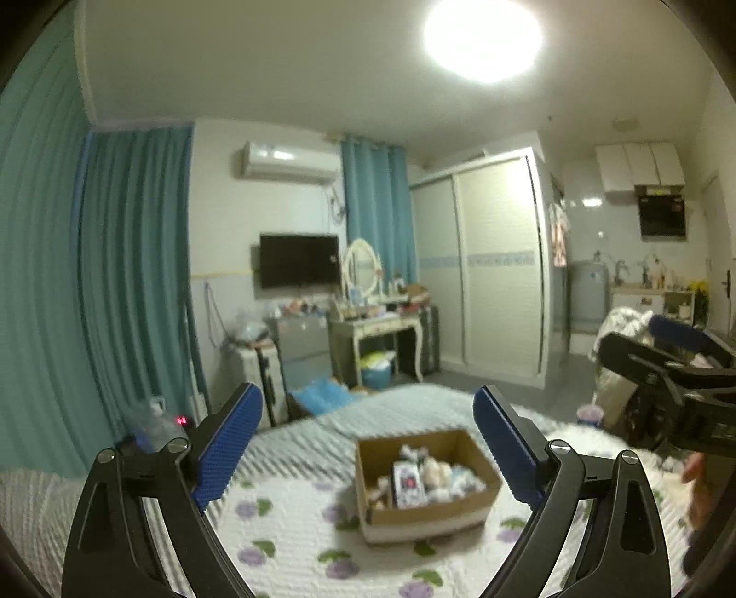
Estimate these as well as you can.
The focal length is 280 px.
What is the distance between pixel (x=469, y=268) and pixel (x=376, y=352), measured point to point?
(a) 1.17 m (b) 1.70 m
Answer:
(a) 1.17 m
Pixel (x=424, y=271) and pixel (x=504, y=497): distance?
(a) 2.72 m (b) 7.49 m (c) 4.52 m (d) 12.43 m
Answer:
(a) 2.72 m
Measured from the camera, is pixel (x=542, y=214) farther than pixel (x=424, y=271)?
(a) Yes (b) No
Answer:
(b) No
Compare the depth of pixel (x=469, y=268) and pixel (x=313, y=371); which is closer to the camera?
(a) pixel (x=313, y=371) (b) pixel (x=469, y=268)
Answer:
(a) pixel (x=313, y=371)
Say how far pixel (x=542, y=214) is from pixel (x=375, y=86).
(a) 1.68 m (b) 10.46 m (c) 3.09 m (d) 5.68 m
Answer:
(a) 1.68 m
